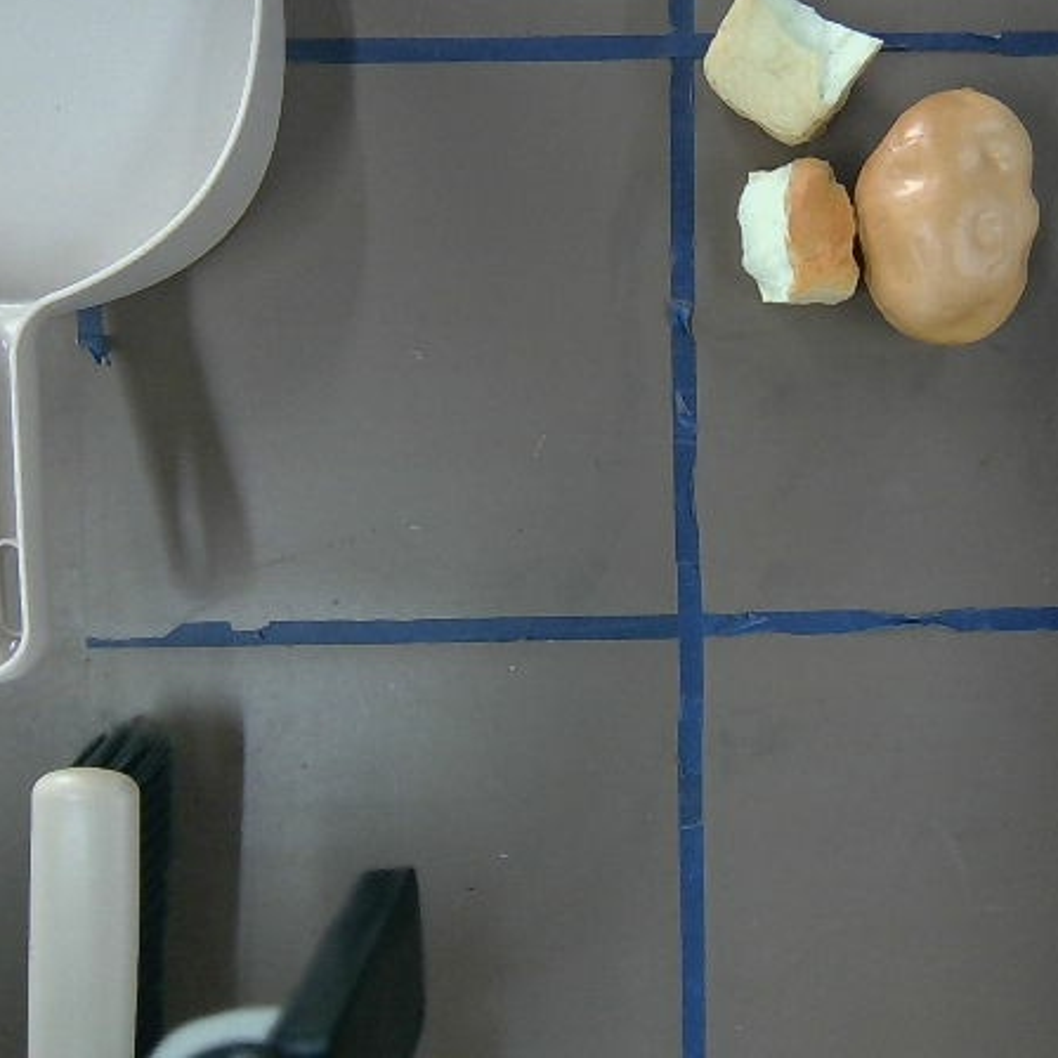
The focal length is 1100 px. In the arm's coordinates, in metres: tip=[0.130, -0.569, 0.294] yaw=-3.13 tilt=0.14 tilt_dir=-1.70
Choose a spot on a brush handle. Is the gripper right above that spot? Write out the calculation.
Brush handle: pixel (83, 832)
Where the gripper would land: (682, 648)
Error right in the image ≈ -0.223 m
Error up in the image ≈ -0.057 m
Image right, in the arm's axes = (cos(yaw), sin(yaw)) = (cos(-3.13), sin(-3.13)) = (-1.000, -0.012)
Image up, in the arm's axes = (-sin(yaw), cos(yaw)) = (0.012, -1.000)
Move = error right × image right + error up × image up = -0.223 × (-1.000, -0.012) + (-0.057) × (0.012, -1.000) = (0.222, 0.060) m
Target = tip + move = (0.130, -0.569) + (0.222, 0.060) = (0.352, -0.509) m
Length of the move = √(0.222² + 0.060²) = 0.230 m
Lined up (within 0.02 m)? 0.230 ≥ 0.02, so no
